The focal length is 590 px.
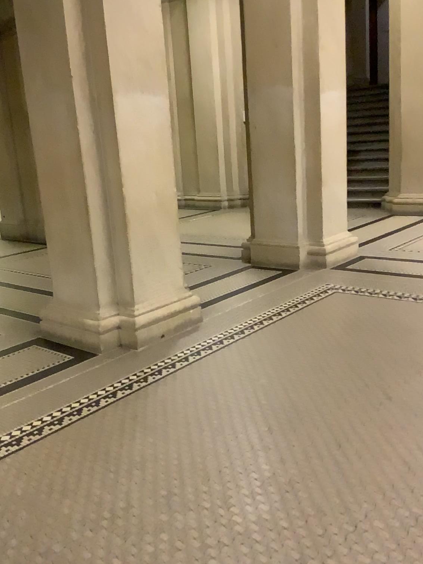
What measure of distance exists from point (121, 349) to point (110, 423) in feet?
3.59

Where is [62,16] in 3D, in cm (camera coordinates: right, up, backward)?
(-96, 172, -378)

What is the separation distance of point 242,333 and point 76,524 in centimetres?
225

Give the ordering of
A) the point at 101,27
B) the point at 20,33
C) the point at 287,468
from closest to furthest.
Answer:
the point at 287,468 < the point at 101,27 < the point at 20,33

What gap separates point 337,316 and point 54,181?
91.2 inches

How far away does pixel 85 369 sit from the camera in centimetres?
385

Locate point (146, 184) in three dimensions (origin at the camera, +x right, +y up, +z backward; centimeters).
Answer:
(-46, 69, -417)

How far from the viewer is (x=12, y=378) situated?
3.75 metres

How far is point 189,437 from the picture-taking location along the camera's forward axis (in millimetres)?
2914

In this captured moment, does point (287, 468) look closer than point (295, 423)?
Yes

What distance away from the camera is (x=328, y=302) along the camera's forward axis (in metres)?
4.89

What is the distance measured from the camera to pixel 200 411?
317 centimetres

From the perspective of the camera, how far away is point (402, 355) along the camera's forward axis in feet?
12.1

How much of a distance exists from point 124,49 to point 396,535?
323 centimetres

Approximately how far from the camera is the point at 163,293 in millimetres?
4422

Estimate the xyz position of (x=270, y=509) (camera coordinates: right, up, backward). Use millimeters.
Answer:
(225, -876, -2315)

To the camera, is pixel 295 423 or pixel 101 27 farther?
pixel 101 27

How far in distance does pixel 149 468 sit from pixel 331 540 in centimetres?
88

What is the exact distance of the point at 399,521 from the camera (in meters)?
2.21

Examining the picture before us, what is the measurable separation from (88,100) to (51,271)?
1.28 metres

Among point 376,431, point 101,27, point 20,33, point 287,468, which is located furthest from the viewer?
point 20,33

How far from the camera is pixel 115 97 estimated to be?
3.90 m
